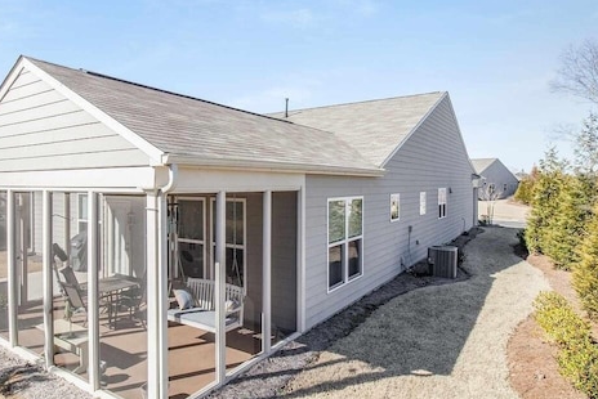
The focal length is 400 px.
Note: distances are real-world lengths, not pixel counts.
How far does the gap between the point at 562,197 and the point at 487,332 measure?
8547 millimetres

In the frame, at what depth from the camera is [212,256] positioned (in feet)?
26.0

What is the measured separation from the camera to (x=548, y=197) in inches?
617

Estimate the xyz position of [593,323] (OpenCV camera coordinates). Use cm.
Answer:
(562, 238, 814)

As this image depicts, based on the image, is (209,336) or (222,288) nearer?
(222,288)

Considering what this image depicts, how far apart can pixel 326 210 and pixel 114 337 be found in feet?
13.8

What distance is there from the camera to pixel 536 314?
7758mm

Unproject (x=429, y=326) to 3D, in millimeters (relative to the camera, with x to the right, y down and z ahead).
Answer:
(2399, 2347, 7630)

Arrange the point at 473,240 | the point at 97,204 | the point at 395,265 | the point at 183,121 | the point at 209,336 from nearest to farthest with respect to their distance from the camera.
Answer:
the point at 97,204 < the point at 183,121 < the point at 209,336 < the point at 395,265 < the point at 473,240

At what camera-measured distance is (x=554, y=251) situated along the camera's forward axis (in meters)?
13.3

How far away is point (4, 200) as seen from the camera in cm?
593

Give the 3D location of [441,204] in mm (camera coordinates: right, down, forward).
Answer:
(5542, 161, 16078)

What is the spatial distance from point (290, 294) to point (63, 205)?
12.8 ft

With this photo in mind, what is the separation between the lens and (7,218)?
5.83 metres

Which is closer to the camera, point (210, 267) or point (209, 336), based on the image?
point (209, 336)

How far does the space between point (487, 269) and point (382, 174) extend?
5.63 metres

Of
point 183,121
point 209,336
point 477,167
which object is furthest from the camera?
point 477,167

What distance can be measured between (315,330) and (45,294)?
14.1ft

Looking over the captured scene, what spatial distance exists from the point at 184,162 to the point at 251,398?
2948 millimetres

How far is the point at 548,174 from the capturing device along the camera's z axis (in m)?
16.6

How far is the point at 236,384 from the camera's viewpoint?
512 cm

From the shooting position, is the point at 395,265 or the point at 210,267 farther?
the point at 395,265

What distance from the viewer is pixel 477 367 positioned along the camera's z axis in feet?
19.8
